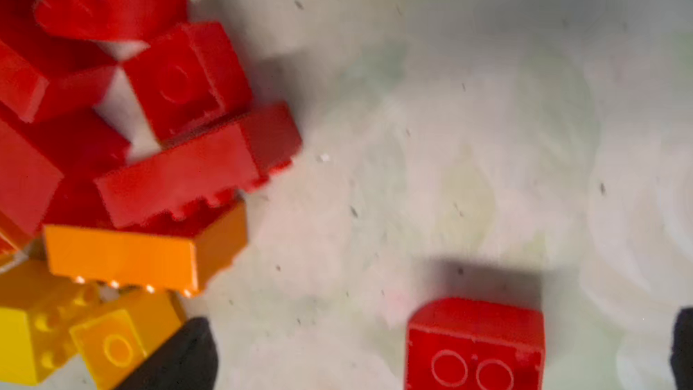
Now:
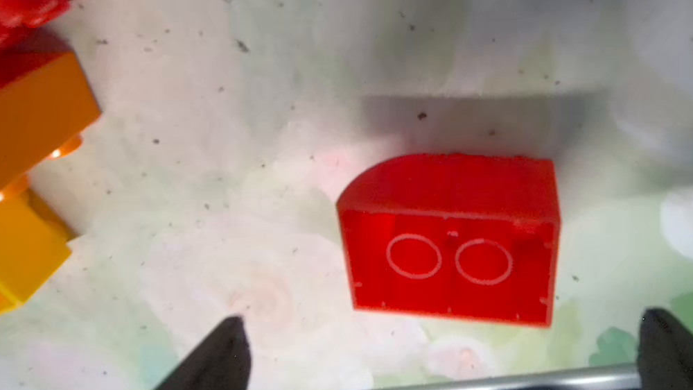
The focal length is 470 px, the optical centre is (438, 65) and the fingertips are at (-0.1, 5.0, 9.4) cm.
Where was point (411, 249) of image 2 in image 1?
[447, 363]
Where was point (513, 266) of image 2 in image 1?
[513, 383]
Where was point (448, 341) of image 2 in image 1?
out of view
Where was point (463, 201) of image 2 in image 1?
[485, 330]
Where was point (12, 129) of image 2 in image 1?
[211, 250]
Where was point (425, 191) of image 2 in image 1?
[461, 320]
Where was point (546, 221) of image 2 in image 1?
[537, 350]
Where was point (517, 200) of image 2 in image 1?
[519, 334]
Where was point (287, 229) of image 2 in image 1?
[351, 346]
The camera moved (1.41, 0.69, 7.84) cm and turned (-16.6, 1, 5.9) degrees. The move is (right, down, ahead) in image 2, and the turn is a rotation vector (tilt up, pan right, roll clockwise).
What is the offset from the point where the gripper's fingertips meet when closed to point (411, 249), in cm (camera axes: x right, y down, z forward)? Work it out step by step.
Same point in image 1: (447, 363)
Lens distortion: small, but non-square pixels can throw off triangulation
Depth by eye ≈ 10.6 cm
Right of the camera ≈ -0.6 cm
Down from the camera ≈ 3.9 cm
Offset = (right, down, depth) − fingertips = (-0.6, 3.9, 10.6) − (-0.1, 5.0, 9.4) = (-0.5, -1.1, 1.2) cm
Would closing now pinch that exact spot? no
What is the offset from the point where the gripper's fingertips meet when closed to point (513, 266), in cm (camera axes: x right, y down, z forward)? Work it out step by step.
Same point in image 1: (513, 383)
Lens distortion: small, but non-square pixels can throw off triangulation
Depth by eye ≈ 10.4 cm
Right of the camera ≈ 1.6 cm
Down from the camera ≈ 4.1 cm
Offset = (right, down, depth) − fingertips = (1.6, 4.1, 10.4) − (-0.1, 5.0, 9.4) = (1.7, -0.9, 1.0) cm
Would closing now pinch that exact spot? maybe
